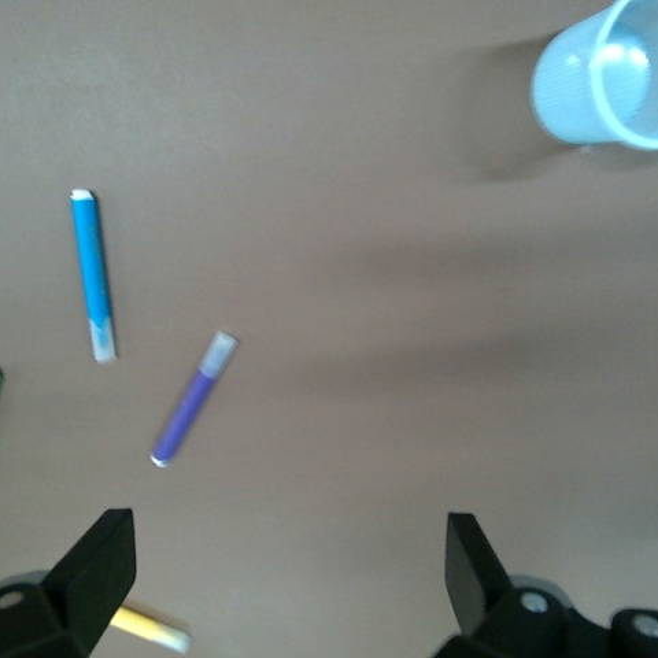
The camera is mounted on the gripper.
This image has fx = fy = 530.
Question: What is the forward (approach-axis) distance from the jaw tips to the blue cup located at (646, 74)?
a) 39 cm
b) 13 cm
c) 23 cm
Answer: c

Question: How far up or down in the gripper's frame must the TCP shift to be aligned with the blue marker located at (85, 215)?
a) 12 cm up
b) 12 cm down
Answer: a

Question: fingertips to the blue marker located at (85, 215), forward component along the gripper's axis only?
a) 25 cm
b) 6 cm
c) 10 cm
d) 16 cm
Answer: a

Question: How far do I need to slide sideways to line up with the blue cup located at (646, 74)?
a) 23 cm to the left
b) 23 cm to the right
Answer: b

